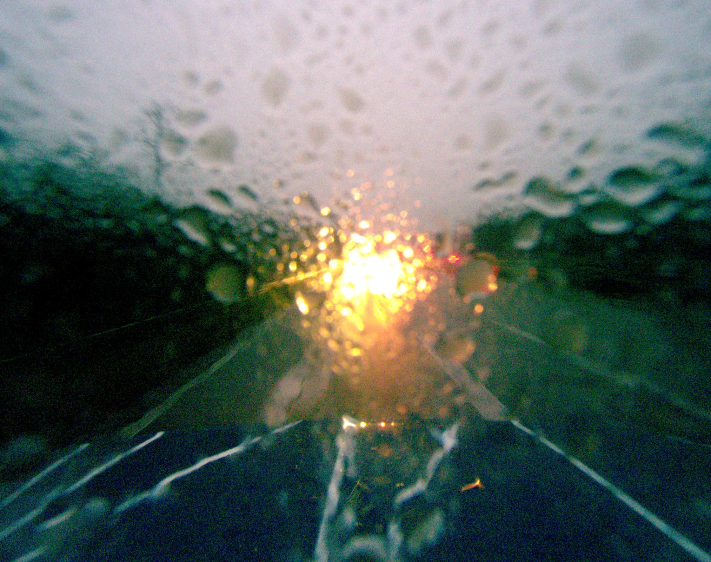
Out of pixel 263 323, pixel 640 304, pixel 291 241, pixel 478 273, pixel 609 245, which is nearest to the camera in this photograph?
pixel 263 323

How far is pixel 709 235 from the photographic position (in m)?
30.9

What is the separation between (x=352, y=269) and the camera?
3924 centimetres

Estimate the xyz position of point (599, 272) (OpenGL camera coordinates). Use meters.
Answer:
(10.60, 0.38, -14.06)

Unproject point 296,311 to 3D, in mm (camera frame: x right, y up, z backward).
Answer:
(-1986, -990, -10547)

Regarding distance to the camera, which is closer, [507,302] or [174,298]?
[507,302]

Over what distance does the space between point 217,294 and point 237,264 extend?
4747mm

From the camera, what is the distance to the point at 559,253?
5238 cm

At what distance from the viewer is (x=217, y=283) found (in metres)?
20.3

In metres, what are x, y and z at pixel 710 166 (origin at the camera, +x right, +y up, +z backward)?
(47.19, 15.24, -42.24)

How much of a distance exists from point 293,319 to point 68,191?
13.3 m

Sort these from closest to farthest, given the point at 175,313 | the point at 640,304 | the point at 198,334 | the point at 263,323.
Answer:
the point at 198,334, the point at 263,323, the point at 640,304, the point at 175,313

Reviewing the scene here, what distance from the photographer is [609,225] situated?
143 feet

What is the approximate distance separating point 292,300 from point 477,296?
7.63 m

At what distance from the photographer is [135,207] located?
1586 centimetres

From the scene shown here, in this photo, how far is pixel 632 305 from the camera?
32.5 feet

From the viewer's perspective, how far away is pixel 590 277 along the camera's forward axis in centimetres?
1345

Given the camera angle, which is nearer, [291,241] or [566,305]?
[566,305]

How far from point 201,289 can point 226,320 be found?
12662 millimetres

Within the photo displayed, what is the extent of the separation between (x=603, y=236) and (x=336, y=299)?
47271 mm

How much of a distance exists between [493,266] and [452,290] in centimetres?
921

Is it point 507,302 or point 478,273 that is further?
point 478,273

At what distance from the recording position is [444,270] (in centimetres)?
3374
